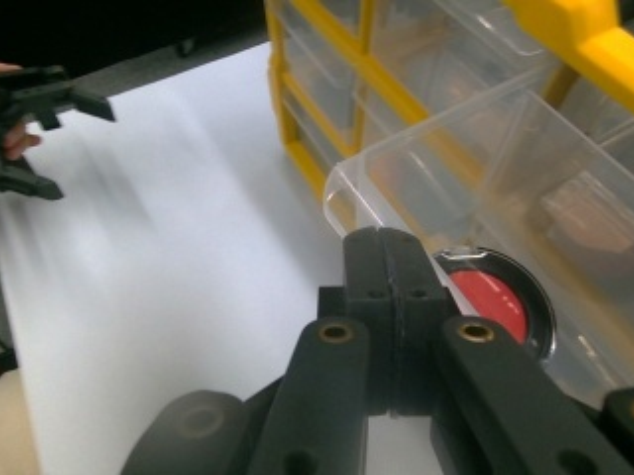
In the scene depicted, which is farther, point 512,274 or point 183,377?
point 183,377

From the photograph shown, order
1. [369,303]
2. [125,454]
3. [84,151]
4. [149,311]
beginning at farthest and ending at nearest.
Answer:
[84,151] → [149,311] → [125,454] → [369,303]

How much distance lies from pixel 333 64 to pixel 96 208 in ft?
1.054

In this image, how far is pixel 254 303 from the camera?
41.2 centimetres

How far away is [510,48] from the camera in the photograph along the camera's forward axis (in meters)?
0.150

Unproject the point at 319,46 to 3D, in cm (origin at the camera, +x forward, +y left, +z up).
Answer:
(29.3, -0.2, 13.1)

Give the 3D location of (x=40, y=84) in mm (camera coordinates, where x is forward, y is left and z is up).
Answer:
(407, 254, 141)

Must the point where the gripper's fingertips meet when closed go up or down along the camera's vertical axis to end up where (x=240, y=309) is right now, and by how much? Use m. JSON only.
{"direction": "down", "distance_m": 0.062}

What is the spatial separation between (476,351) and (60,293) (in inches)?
17.71

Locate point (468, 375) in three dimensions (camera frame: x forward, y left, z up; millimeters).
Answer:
(61, -22, -20)

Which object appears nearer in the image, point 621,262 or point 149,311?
point 621,262

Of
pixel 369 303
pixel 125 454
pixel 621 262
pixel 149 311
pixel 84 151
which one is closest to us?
pixel 369 303

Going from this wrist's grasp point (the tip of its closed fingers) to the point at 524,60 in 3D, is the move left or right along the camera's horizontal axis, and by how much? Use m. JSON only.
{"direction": "right", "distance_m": 0.059}

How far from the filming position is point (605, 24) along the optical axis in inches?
4.89

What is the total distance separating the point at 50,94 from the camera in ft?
1.315

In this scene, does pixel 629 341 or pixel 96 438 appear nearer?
pixel 629 341

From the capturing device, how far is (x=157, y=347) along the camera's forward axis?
0.395m

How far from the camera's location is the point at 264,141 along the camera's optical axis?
0.513 m

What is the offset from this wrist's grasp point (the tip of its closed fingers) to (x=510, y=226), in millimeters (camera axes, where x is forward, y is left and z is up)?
(91, -78, 12)

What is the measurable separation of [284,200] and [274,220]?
0.027 m

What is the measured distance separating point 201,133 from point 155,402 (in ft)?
0.998

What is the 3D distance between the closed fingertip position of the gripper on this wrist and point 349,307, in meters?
0.032

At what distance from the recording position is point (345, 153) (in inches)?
13.82

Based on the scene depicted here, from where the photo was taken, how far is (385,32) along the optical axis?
0.235 meters

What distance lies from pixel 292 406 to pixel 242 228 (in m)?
0.407

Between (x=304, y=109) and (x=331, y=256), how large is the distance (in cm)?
14.4

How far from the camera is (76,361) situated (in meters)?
0.391
